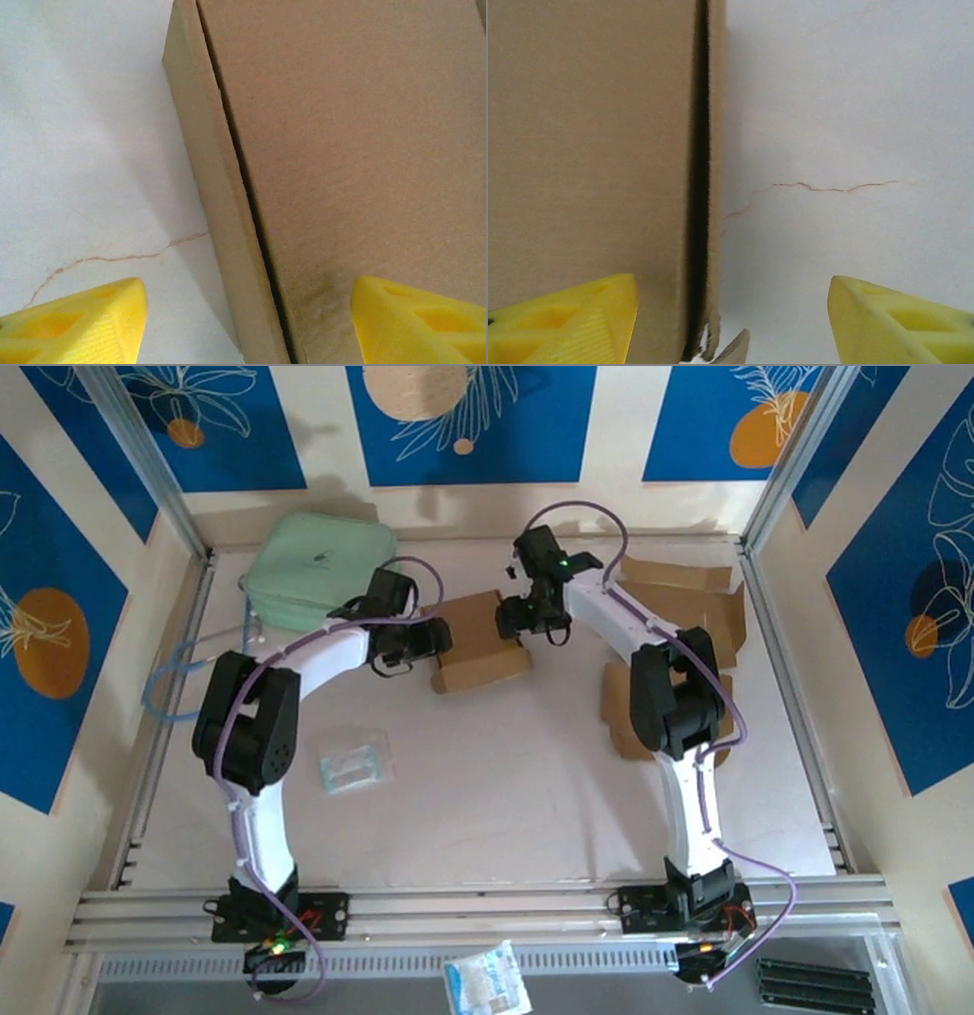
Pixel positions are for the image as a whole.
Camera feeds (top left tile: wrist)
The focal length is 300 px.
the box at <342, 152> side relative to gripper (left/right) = right
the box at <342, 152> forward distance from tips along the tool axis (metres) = 0.03
